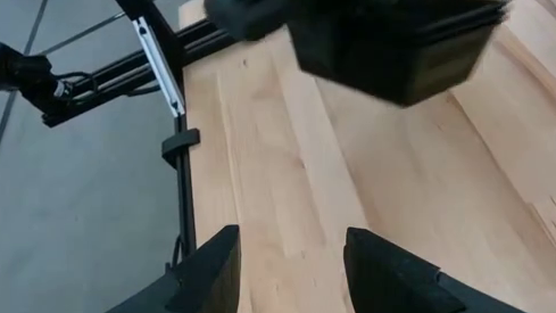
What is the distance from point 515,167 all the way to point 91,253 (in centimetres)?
163.7

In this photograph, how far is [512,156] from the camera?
372 millimetres

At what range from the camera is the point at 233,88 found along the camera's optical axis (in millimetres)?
566

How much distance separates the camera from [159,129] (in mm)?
1857

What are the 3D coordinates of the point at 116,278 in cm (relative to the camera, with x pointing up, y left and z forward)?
(-49.4, 65.6, 143.6)

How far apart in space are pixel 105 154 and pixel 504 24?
73.41 inches

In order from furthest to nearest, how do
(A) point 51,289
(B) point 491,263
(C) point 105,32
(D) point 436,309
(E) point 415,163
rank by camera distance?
(C) point 105,32
(A) point 51,289
(E) point 415,163
(B) point 491,263
(D) point 436,309

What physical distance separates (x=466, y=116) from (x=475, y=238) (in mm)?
140

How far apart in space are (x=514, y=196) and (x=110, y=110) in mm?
2119

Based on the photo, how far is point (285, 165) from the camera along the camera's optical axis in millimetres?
454

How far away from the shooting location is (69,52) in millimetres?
2701

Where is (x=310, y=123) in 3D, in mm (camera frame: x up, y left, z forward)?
(42, -42, 479)

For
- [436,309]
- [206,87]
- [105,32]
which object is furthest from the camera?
[105,32]

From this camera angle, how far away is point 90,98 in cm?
65.9

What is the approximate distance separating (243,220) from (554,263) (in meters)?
0.298

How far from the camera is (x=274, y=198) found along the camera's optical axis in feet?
1.423

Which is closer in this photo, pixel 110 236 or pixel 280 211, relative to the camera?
pixel 280 211

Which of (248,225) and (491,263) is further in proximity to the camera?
(248,225)

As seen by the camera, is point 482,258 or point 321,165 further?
point 321,165

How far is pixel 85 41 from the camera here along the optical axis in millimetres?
2719

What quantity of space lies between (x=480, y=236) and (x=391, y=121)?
0.528 feet

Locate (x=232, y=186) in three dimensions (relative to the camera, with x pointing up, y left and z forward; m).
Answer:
(-0.038, 0.058, 0.464)

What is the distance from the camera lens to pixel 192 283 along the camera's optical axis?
6.6 centimetres
